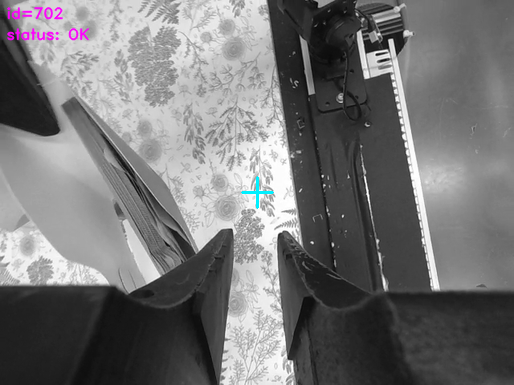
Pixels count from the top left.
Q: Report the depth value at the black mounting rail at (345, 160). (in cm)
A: 44.9
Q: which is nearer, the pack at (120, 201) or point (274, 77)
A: pack at (120, 201)
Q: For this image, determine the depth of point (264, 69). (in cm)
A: 49.3
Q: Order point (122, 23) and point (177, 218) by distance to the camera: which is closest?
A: point (177, 218)
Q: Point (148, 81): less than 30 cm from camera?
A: No
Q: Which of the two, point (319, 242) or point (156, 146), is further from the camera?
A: point (156, 146)
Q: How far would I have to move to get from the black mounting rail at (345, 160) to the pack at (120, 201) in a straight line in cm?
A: 33.3
